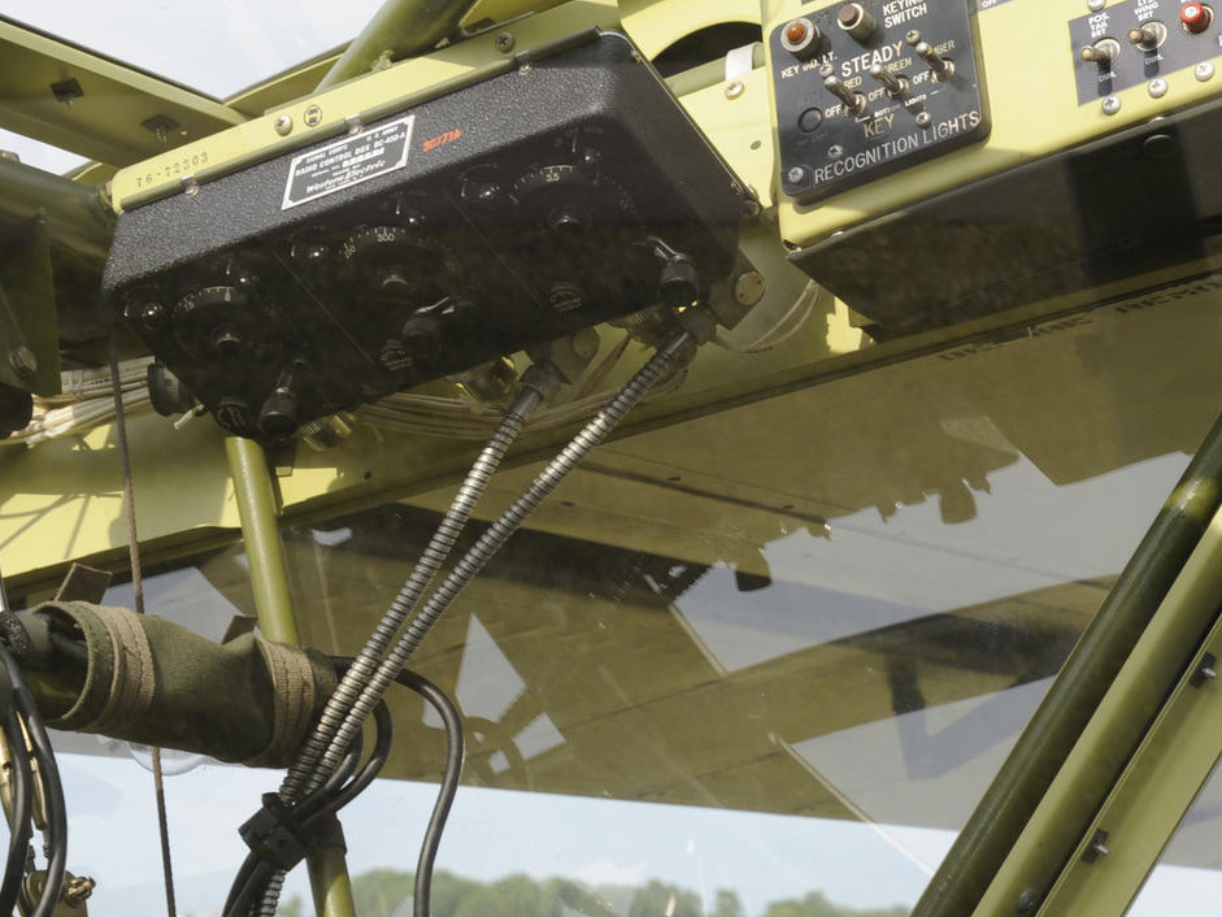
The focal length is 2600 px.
Before I do anything, I need to know how wide the tan fabric wrapping on tube at pixel column 191, row 687 is. Report lengths in inches. No need to be exact.
2 inches
From this vantage point, how far off is the black electrical box at pixel column 427, row 240 (inches)? No need to be exact.
42 inches
Looking at this photo, what's the depth of the tan fabric wrapping on tube at pixel column 191, row 687 (inches)? No need to be exact.
41 inches
